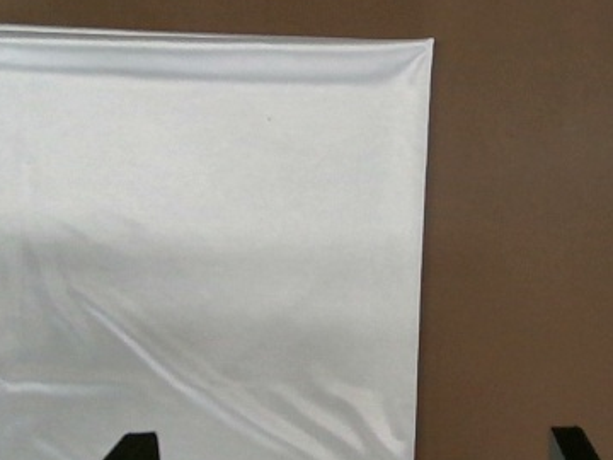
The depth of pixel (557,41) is 0.484 m.
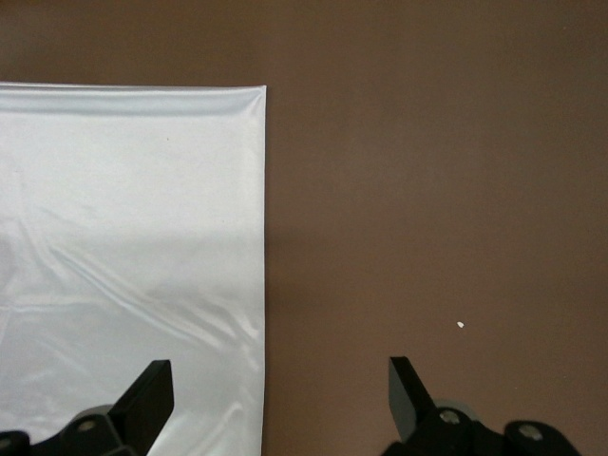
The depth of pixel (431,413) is 0.106 m.
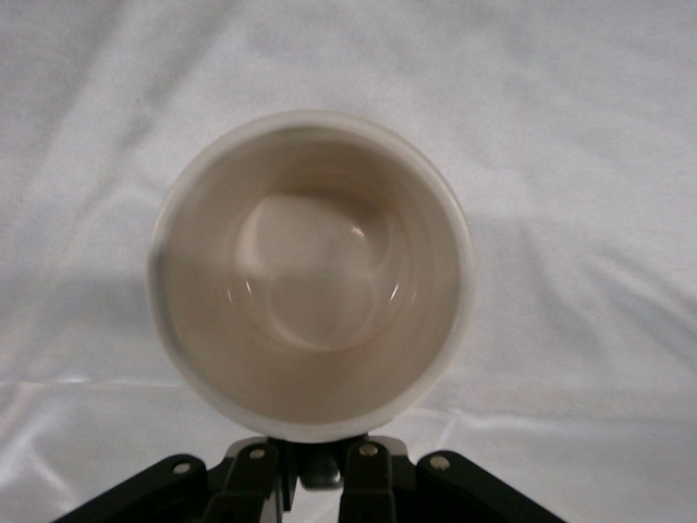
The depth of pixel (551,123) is 0.214 m.
